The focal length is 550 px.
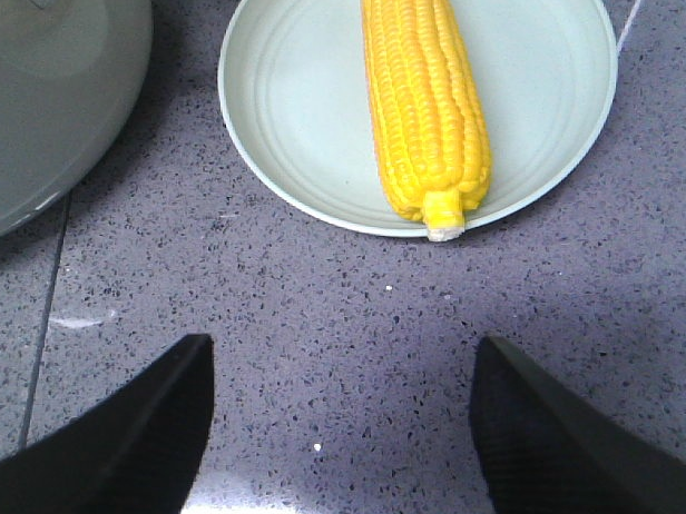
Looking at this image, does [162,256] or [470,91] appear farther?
[162,256]

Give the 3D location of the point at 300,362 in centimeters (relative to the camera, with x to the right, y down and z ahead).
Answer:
(-1.9, 4.8, 25.1)

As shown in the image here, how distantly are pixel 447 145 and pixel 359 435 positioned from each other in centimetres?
12.8

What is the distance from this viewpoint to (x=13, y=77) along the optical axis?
221mm

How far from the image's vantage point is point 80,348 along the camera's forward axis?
0.875 ft

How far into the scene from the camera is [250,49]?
0.963 feet

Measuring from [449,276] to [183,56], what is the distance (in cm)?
19.9

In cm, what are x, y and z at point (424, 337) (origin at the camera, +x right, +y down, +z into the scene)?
(3.7, 3.6, 24.8)

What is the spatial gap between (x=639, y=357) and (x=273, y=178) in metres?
0.180

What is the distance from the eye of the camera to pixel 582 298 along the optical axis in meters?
0.248

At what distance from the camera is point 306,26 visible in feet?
1.001

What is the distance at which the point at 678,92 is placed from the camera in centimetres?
27.4

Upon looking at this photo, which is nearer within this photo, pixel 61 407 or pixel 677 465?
pixel 677 465

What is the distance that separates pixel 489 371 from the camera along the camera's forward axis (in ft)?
0.354

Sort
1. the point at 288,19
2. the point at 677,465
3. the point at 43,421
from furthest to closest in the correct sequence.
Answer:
the point at 288,19 → the point at 43,421 → the point at 677,465

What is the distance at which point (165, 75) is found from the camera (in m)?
0.314

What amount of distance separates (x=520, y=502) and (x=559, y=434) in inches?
0.85

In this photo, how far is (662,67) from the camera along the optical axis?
28.0cm

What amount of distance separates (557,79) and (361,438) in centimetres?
19.9

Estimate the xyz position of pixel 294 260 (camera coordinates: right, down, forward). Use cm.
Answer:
(-2.3, 0.2, 26.7)

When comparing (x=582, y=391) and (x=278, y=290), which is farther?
(x=278, y=290)

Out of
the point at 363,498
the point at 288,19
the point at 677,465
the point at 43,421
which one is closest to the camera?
the point at 677,465

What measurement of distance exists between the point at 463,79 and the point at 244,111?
0.366 ft
